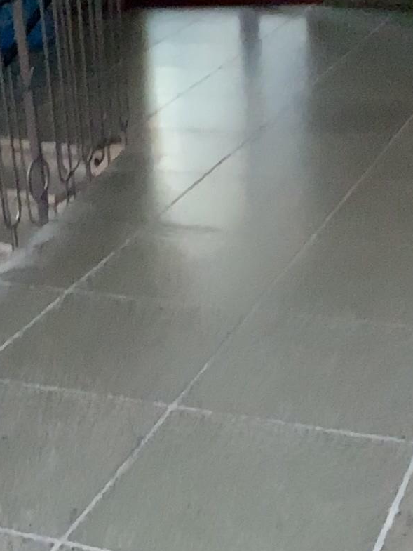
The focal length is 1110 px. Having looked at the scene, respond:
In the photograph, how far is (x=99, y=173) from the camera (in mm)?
4912

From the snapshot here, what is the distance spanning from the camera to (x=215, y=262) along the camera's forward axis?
401 centimetres

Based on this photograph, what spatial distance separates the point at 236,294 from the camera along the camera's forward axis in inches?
148

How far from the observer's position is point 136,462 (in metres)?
2.81

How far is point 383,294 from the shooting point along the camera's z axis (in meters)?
3.69

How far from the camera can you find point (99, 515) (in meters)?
2.60

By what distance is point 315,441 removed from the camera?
287 cm

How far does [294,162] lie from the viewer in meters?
4.94

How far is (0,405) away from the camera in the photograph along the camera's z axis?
3131 millimetres
